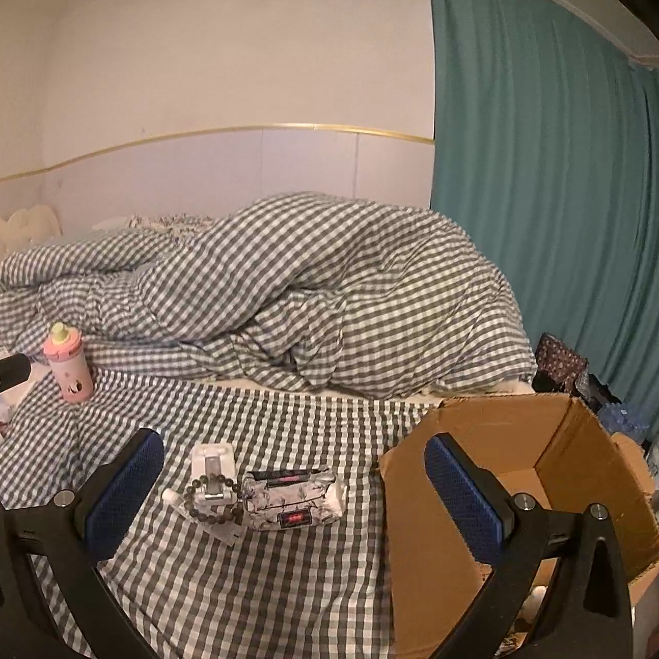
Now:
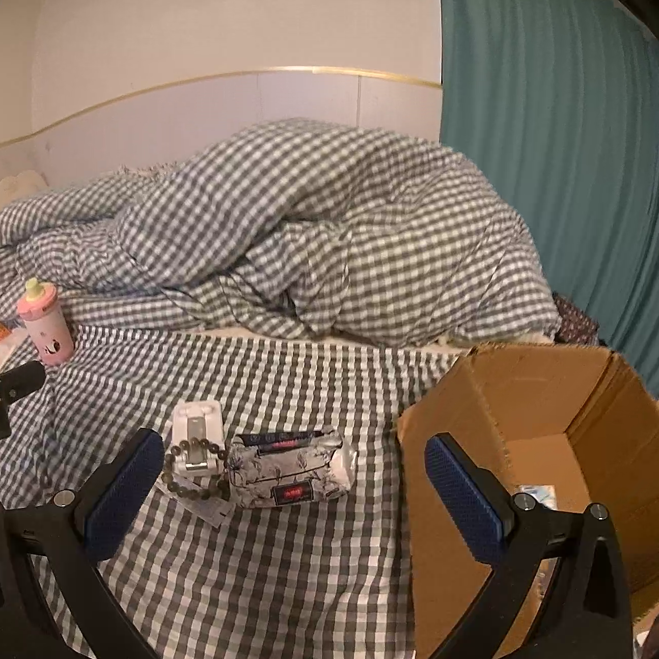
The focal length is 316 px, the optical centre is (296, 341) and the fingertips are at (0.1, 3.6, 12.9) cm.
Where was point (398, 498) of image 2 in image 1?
[382, 523]
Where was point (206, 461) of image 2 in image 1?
[222, 492]
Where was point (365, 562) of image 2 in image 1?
[354, 573]
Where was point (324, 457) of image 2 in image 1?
[321, 489]
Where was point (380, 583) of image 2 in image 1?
[366, 590]
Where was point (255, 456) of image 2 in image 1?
[264, 488]
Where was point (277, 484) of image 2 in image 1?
[282, 510]
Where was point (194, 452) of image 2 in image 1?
[212, 485]
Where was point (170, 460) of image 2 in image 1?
[191, 491]
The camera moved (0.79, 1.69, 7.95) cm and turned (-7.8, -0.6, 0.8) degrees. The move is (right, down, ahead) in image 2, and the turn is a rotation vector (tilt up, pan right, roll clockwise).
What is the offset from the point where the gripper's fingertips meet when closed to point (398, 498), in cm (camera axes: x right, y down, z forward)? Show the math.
In image 1: (382, 523)
Lens distortion: too large to triangulate
Estimated depth ≈ 28.9 cm
Right of the camera ≈ 10.7 cm
Down from the camera ≈ 16.5 cm
Offset = (right, down, depth) - fingertips = (10.7, 16.5, 28.9) - (0.1, 3.6, 12.9) = (10.6, 12.9, 16.0) cm
Between the fingers? no
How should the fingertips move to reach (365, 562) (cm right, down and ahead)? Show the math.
In image 1: (354, 573)
Lens distortion: too large to triangulate
Estimated depth ≈ 23.7 cm
Right of the camera ≈ 6.5 cm
Down from the camera ≈ 20.7 cm
Offset = (right, down, depth) - fingertips = (6.5, 20.7, 23.7) - (0.1, 3.6, 12.9) = (6.4, 17.1, 10.8) cm
Between the fingers? no
